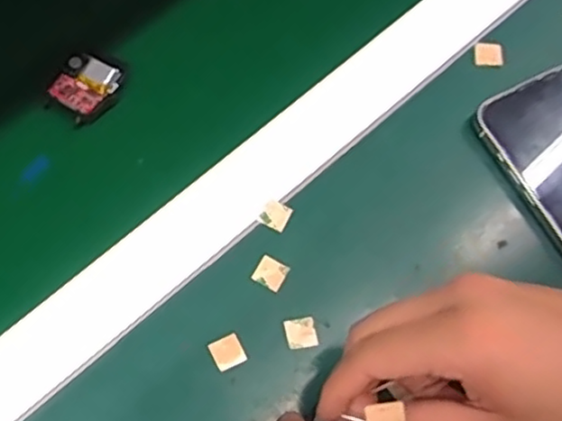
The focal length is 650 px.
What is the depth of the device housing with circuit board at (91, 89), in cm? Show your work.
Edges: (117, 63), (75, 123)
Actual span: about 4.2 cm
Span in the image = sqrt((117 - 75)^2 + (123 - 63)^2) = 73 px
Depth = focal length * actual span / span in the image = 650 * 4.2 / 73 = 37.4 cm
